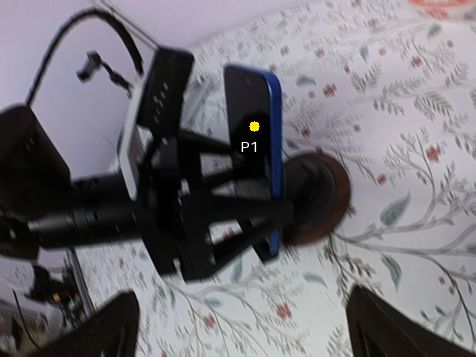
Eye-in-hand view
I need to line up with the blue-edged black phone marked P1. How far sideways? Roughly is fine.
right: 0.01 meters

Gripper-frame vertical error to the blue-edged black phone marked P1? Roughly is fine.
up: 0.05 meters

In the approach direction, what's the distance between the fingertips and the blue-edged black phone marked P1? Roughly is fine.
0.10 meters

